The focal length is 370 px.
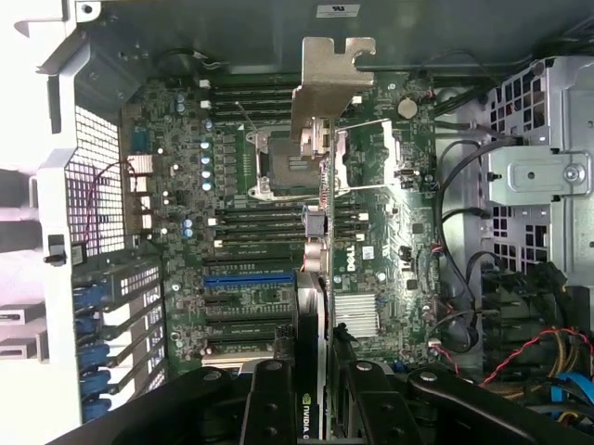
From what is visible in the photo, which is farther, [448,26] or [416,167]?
[416,167]

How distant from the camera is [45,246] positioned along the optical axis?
0.220 m

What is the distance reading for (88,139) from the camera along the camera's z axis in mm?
275

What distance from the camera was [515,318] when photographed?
309 mm

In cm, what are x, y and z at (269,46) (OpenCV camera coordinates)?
(-2.3, -15.5, 31.2)

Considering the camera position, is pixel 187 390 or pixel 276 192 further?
pixel 276 192

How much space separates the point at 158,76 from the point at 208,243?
0.171 m

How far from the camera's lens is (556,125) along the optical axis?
30.0 cm

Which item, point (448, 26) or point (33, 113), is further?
point (33, 113)

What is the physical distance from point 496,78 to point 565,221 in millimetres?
160

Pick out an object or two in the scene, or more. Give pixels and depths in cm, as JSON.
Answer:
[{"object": "processor socket", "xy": [278, 163], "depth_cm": 36.8}, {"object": "motherboard", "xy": [390, 249], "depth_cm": 37.7}, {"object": "gpu", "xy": [320, 277], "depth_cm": 14.7}]

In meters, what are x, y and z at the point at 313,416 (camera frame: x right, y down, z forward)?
(0.006, 0.068, 0.129)

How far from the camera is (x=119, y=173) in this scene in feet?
1.074

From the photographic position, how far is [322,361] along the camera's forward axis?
0.430 ft

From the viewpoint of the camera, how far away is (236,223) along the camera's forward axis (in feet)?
1.208

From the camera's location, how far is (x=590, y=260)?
0.990 feet

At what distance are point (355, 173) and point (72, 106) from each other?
9.73 inches

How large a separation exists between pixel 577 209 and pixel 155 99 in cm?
39.8
